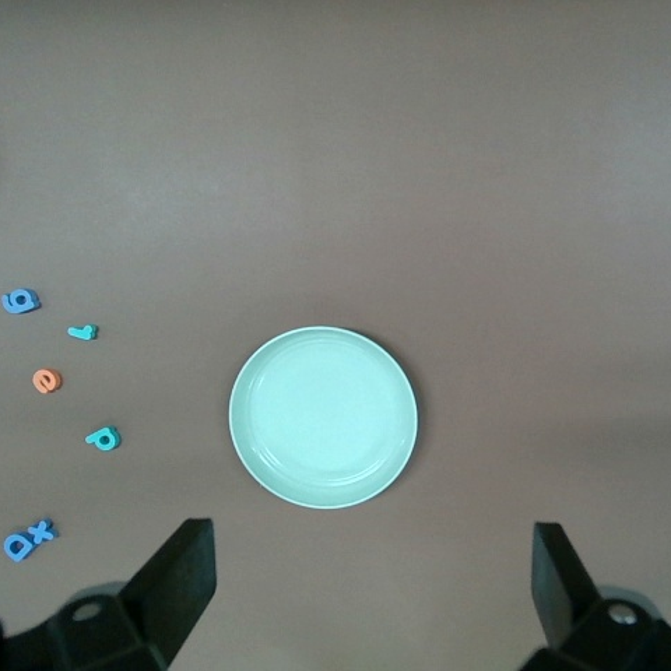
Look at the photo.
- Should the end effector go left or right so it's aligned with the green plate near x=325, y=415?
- left
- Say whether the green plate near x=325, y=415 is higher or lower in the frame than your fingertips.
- higher
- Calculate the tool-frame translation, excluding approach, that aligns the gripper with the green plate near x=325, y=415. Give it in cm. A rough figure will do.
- left by 8 cm, then down by 7 cm
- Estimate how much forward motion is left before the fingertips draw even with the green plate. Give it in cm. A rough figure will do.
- 42 cm
